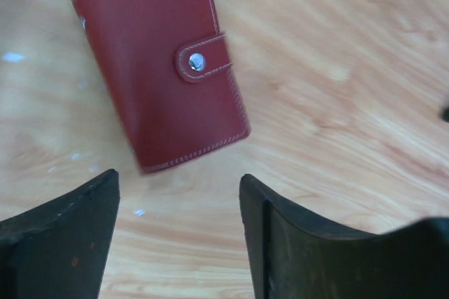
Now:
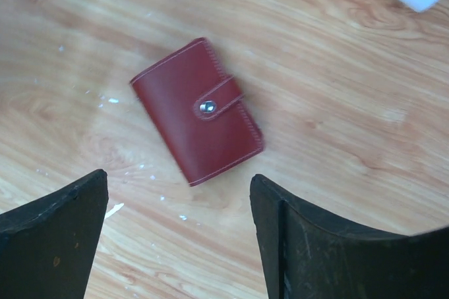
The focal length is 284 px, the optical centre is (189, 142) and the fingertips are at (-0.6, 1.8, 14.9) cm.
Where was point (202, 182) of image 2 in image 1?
[172, 167]
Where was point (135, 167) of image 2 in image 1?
[64, 159]
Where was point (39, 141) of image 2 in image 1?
out of view
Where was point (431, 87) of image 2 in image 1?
[367, 46]
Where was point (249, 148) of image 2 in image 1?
[235, 130]
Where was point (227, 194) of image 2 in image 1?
[193, 174]
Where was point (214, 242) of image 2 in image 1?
[177, 230]
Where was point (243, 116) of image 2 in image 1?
[232, 87]
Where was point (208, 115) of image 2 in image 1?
[194, 74]
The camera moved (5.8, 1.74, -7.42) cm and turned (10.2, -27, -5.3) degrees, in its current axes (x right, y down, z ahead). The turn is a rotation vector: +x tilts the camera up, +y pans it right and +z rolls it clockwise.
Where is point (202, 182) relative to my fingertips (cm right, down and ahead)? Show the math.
Match in image 1: (172, 167)
Lens distortion: small
With the camera's turn undone = (172, 167) rotated by (-10.2, 27, 5.3) degrees = (310, 230)
Disparity in x = 310 - 202 = 108 px
Pixels from centre = 310 - 189 = 121 px
Depth = (focal length × move right - pixels from centre × move ahead) / disparity = (284 × 5.8 - 121 × (-7.42)) / 108 = (1647.2 - (-897.82)) / 108 = 2545.02 / 108 = 23.6 cm
Right of the camera = (x - centre x) × depth / focal length = (202 - 189) × 23.6 / 284 = 1.1 cm
Down from the camera = (y - centre y) × depth / focal length = (182 - 142) × 23.6 / 284 = 3.3 cm
Offset = (right, down, depth) - fingertips = (1.1, 3.3, 23.6) - (-0.6, 1.8, 14.9) = (1.7, 1.5, 8.7) cm
Between the fingers? no
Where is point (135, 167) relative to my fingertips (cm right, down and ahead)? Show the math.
Match in image 1: (64, 159)
Lens distortion: small
With the camera's turn undone = (64, 159) rotated by (-10.2, 27, 5.3) degrees = (201, 203)
Disparity in x = 201 - 135 = 66 px
Pixels from centre = 201 - 189 = 12 px
Depth = (focal length × move right - pixels from centre × move ahead) / disparity = (284 × 5.8 - 12 × (-7.42)) / 66 = (1647.2 - (-89.04)) / 66 = 1736.24 / 66 = 26.3 cm
Right of the camera = (x - centre x) × depth / focal length = (135 - 189) × 26.3 / 284 = -5.0 cm
Down from the camera = (y - centre y) × depth / focal length = (167 - 142) × 26.3 / 284 = 2.3 cm
Offset = (right, down, depth) - fingertips = (-5.0, 2.3, 26.3) - (-0.6, 1.8, 14.9) = (-4.4, 0.5, 11.4) cm
Between the fingers? no
